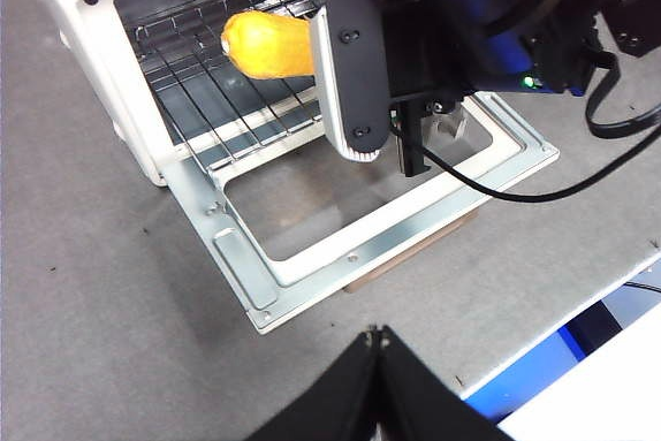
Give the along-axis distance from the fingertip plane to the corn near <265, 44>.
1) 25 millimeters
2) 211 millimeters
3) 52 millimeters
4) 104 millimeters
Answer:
2
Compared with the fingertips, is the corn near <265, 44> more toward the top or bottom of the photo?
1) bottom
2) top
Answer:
2
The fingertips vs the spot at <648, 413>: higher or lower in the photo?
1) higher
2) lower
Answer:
1
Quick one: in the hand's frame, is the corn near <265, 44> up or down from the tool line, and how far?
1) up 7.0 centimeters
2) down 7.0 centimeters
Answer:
1
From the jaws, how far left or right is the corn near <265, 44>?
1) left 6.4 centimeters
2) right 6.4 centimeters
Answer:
1
